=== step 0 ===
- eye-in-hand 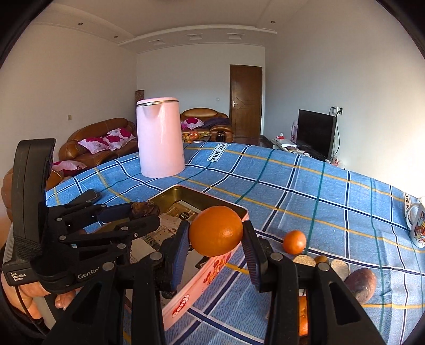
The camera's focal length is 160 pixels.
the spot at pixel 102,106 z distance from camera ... 263 centimetres
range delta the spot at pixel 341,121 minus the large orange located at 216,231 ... 108 centimetres
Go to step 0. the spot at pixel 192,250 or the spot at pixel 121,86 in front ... the spot at pixel 192,250
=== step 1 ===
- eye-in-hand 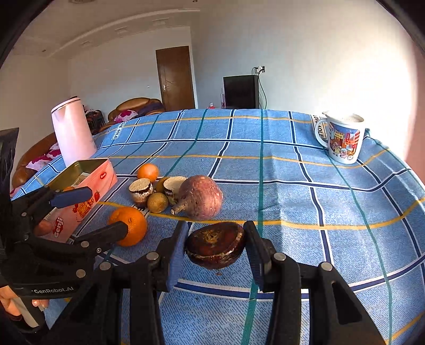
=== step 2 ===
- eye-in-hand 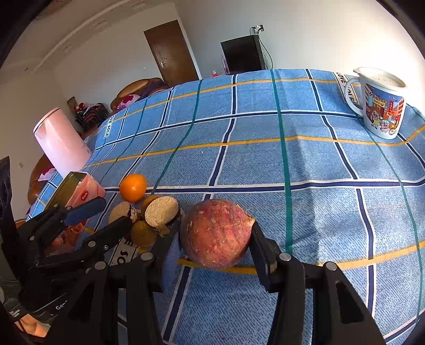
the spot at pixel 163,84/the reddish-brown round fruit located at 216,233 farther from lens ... the spot at pixel 163,84
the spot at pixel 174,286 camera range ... 11 centimetres
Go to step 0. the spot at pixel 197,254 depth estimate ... 21 centimetres
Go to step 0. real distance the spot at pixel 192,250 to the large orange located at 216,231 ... 14 centimetres
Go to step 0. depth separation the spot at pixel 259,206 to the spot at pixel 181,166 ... 15 centimetres
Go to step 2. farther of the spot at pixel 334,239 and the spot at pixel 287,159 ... the spot at pixel 287,159
